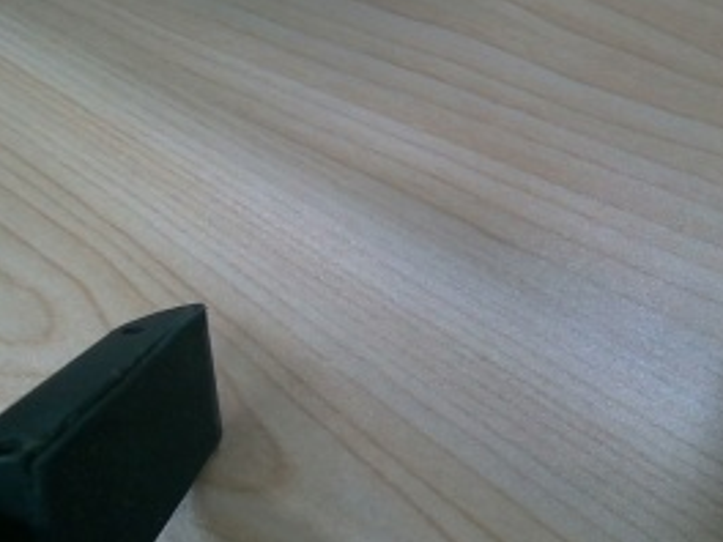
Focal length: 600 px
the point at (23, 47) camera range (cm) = 14.9
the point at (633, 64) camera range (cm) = 12.5
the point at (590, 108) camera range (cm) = 12.1
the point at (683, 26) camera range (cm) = 12.9
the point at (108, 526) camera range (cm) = 6.4
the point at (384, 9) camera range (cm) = 14.2
